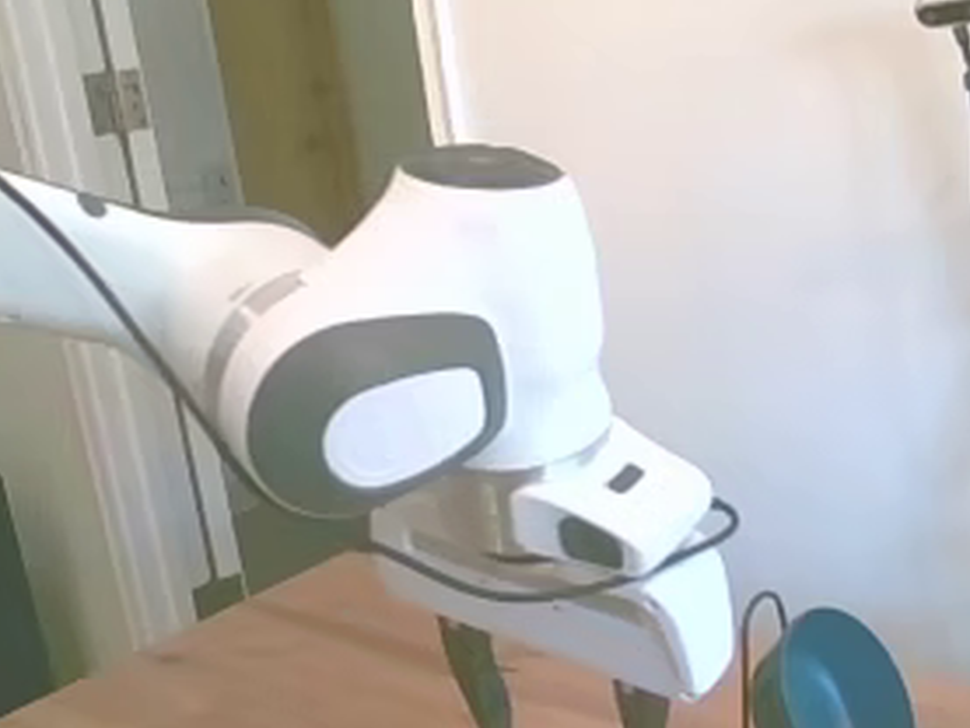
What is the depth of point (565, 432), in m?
0.612
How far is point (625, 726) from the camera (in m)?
0.692
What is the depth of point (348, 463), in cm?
54.6
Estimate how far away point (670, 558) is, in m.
0.623
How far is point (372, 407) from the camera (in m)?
0.540
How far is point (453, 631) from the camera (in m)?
0.738
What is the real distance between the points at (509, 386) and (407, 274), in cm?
6.9
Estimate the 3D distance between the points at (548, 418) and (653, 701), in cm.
17.3
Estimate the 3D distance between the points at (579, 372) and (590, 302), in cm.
3.1
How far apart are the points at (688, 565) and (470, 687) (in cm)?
18.5
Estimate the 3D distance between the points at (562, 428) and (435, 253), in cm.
10.3
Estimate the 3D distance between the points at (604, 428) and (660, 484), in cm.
3.6
